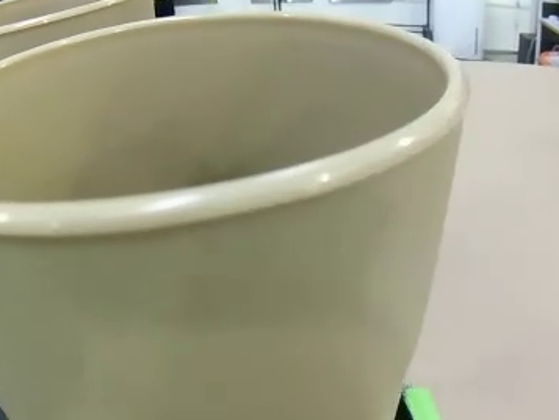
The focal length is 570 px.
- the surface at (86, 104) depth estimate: 10.8 centimetres
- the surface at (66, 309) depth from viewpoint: 5.7 centimetres
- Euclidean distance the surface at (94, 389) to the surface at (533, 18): 400.6 centimetres
